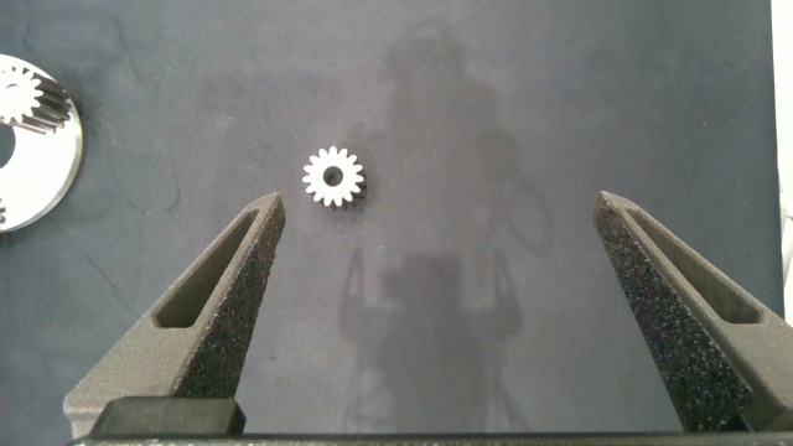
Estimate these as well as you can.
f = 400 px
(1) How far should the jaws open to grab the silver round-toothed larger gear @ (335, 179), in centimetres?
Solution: 3.9 cm
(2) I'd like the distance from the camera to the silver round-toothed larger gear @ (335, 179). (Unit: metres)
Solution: 0.295 m
